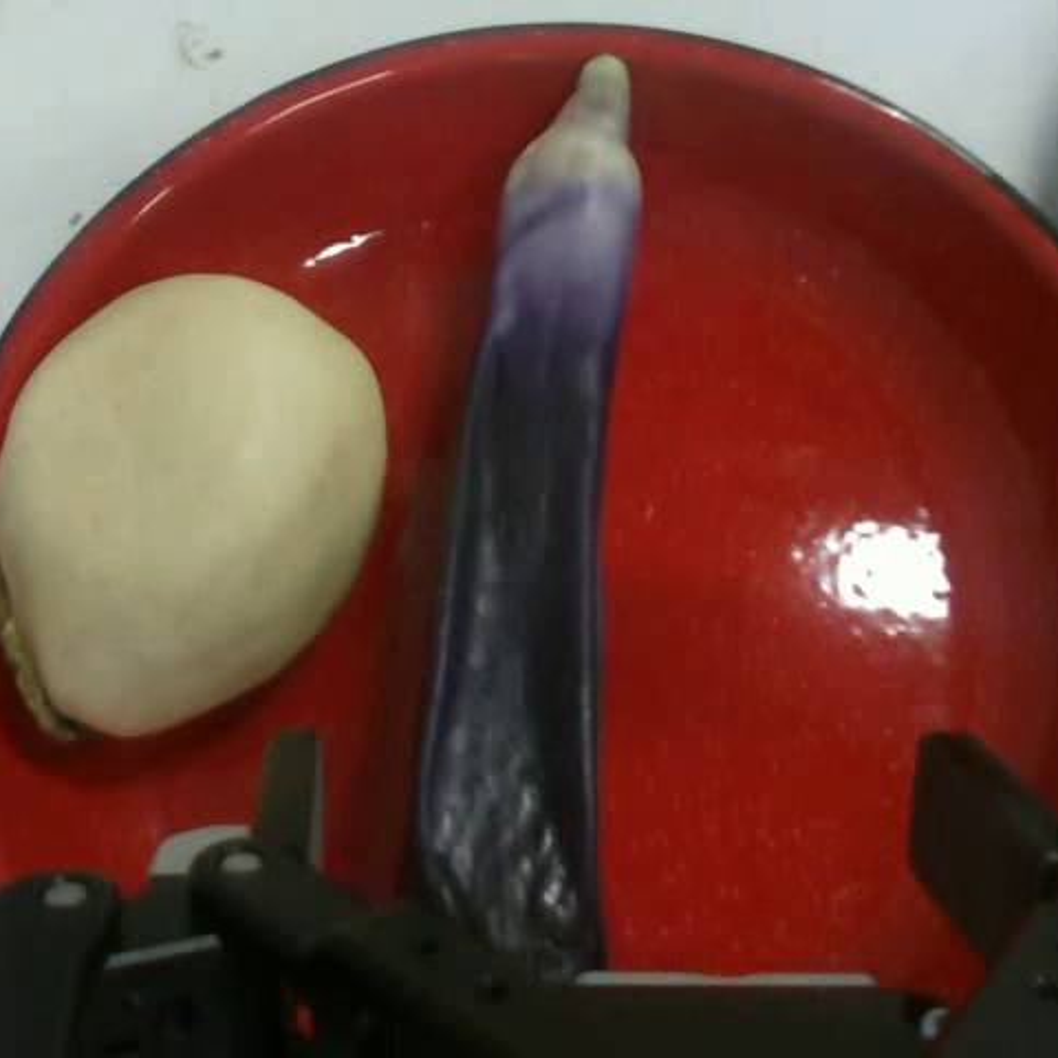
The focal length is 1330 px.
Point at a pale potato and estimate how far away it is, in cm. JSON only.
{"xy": [190, 505], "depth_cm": 24.0}
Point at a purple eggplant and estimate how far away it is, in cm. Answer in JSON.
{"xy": [530, 618], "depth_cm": 25.0}
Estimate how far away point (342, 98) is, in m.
0.294
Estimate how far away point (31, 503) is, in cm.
24.9
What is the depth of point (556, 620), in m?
0.250
